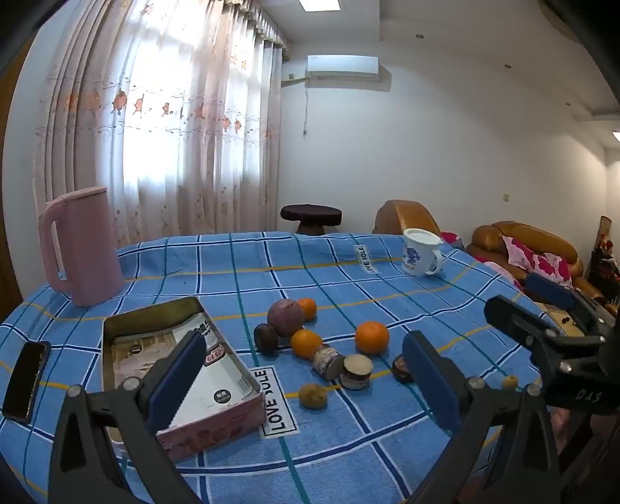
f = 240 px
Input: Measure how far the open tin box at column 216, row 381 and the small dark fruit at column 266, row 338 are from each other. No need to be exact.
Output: A straight line from the open tin box at column 216, row 381 to the small dark fruit at column 266, row 338 would be 8 cm long.
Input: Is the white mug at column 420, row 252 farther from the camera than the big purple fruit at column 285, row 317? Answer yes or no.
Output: yes
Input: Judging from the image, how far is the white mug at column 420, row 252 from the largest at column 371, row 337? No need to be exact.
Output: The largest at column 371, row 337 lies at a distance from the white mug at column 420, row 252 of about 32 cm.
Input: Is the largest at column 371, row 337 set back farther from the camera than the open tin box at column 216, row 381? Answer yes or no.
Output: yes
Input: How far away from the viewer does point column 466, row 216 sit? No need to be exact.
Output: The camera sees point column 466, row 216 at a depth of 227 cm.
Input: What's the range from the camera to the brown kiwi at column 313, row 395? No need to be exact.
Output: The camera sees the brown kiwi at column 313, row 395 at a depth of 21 cm.
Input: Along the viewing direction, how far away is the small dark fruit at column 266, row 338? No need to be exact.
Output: The small dark fruit at column 266, row 338 appears at a camera distance of 28 cm.
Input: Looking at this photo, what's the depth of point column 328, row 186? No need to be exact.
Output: The photo places point column 328, row 186 at a depth of 258 cm.
